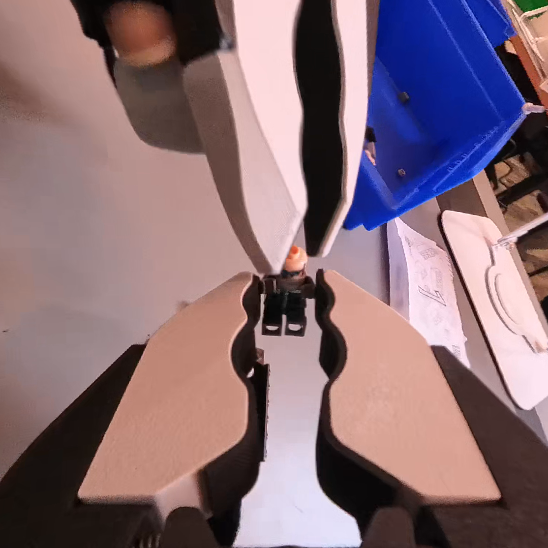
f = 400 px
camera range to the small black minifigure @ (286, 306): 127 millimeters
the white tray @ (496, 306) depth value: 421 millimeters
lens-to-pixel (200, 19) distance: 84 millimeters
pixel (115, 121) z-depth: 224 millimeters
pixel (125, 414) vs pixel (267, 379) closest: pixel (125, 414)
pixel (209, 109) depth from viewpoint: 93 millimeters
